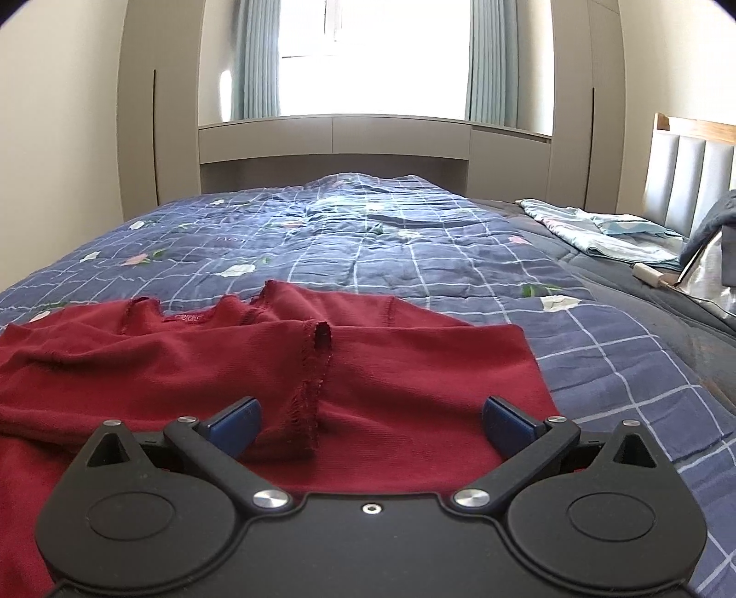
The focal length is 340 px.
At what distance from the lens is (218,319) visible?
0.266m

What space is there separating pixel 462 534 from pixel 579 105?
213.8 cm

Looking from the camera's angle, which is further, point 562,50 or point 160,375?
point 562,50

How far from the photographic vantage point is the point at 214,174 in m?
1.652

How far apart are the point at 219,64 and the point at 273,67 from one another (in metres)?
0.340

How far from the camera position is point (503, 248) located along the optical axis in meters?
0.449

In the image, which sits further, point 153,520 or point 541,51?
point 541,51

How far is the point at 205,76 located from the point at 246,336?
1908 millimetres

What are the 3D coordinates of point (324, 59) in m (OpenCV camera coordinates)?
(-0.309, -1.626, 1.712)

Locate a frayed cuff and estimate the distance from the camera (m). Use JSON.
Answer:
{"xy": [322, 334], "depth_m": 0.186}

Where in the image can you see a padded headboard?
[690, 175]

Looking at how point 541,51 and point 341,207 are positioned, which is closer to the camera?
point 341,207

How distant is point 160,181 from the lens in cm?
150.0

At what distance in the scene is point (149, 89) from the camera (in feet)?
4.093

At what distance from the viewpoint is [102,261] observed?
0.455 meters

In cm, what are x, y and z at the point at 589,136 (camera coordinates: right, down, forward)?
(123.1, -102.5, 147.2)

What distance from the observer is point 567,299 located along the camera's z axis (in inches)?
12.35

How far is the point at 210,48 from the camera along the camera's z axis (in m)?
1.299

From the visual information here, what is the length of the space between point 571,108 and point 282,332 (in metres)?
2.033
